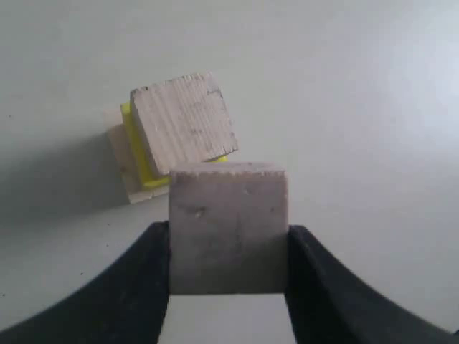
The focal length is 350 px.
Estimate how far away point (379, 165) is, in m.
0.445
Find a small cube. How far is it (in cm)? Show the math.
Location: (228, 206)
Endpoints: (170, 228), (287, 228)
Size in the image = 287 - 170 = 117 px
True size ≈ 3.6 cm
Distance from the camera = focal length × true size / size in the image = 350 × 3.6 / 117 = 10.8 cm
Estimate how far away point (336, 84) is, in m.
0.444
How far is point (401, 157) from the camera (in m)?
0.454
